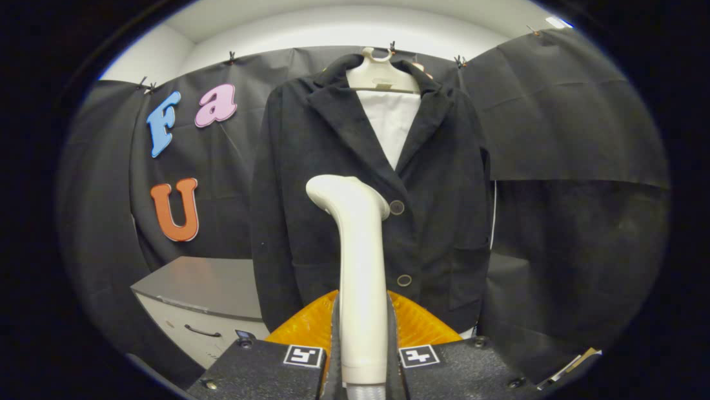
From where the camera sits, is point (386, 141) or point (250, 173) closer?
point (386, 141)

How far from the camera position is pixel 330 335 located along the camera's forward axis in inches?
3.06

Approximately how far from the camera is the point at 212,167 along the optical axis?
682 millimetres

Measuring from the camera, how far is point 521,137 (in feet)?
1.828

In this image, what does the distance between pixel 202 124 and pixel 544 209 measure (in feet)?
4.712

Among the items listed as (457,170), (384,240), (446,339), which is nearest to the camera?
(446,339)

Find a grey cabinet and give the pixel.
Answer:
(202, 300)

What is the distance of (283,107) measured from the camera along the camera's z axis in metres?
0.294

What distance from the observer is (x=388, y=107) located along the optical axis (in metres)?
0.307

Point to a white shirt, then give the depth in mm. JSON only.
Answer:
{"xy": [393, 128], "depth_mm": 306}

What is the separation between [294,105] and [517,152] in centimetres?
76.8

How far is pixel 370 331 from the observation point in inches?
3.25

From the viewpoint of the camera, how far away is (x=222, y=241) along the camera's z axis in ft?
2.355

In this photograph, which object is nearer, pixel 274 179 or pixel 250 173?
pixel 274 179

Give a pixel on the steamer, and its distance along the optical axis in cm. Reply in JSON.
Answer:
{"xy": [359, 277], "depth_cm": 11.3}

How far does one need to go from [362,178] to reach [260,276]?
0.745ft

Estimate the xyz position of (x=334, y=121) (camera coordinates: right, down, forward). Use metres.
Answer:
(-0.031, -0.128, 0.278)

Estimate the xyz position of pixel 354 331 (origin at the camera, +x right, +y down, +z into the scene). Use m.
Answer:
(-0.002, 0.075, 0.083)

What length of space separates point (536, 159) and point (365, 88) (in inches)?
25.41

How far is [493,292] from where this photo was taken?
752mm

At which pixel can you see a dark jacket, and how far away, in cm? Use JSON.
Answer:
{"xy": [438, 200], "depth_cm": 30.8}

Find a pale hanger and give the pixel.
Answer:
(379, 77)
